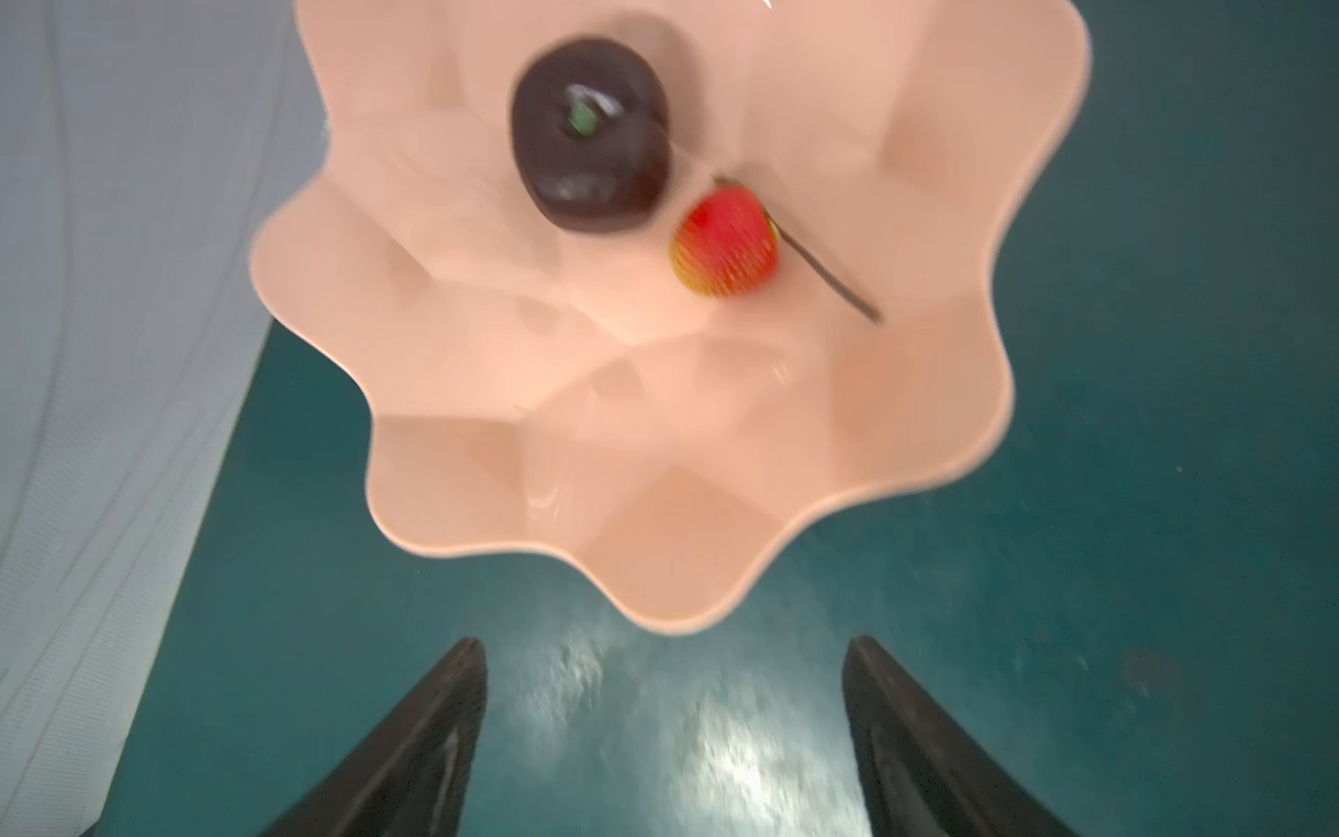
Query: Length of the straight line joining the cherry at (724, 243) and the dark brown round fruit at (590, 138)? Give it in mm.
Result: 55
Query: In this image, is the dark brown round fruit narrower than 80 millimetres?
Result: yes
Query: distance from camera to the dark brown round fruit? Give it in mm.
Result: 156
